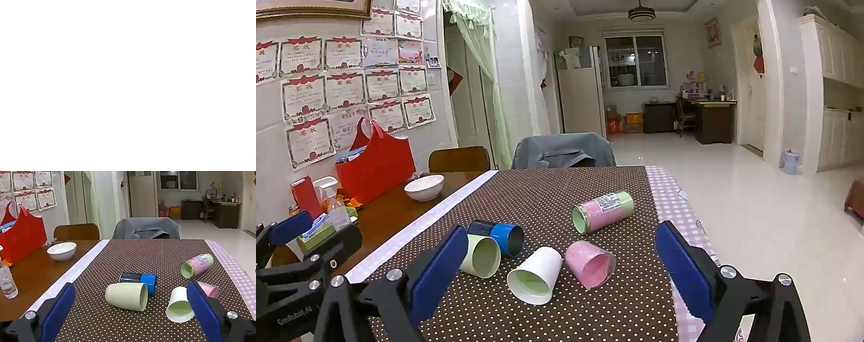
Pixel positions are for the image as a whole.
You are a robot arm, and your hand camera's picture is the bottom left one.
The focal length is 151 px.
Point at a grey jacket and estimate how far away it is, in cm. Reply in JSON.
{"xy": [146, 229], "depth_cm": 116.7}
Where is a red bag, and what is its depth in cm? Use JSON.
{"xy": [18, 237], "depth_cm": 74.9}
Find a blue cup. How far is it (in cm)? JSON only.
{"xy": [141, 279], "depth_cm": 43.3}
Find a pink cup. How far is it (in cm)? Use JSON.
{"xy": [210, 289], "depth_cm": 34.8}
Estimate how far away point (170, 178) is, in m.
4.666
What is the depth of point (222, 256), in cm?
63.9
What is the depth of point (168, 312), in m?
0.336
